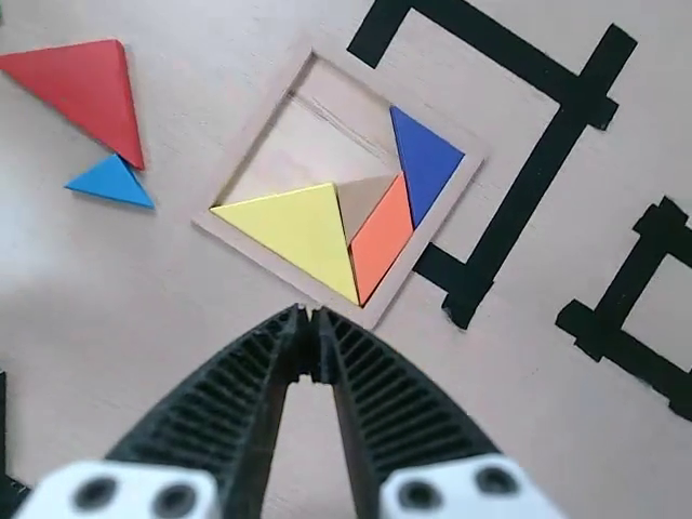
What's the as-the-crow-flies distance from the tray near (256, 132) to point (686, 389) (millimeters)?
About 297 mm.
Find the depth of the red triangle near (88, 91). Report lengths in millimeters.
About 270 mm.
How much distance separates the camera from point (230, 30) (millimeters)?
About 279 mm.
Estimate the camera's range to the tray near (256, 132). Report lengths in millimeters.
About 278 mm.
Along the viewing direction, how far away is point (177, 41) (millimeters)?
About 278 mm.
What distance is point (389, 25) from the camera at (millimeters)?
About 280 mm.
Quick check: how far is the red triangle near (88, 91) from point (389, 25) (millimeters)?
About 171 mm.
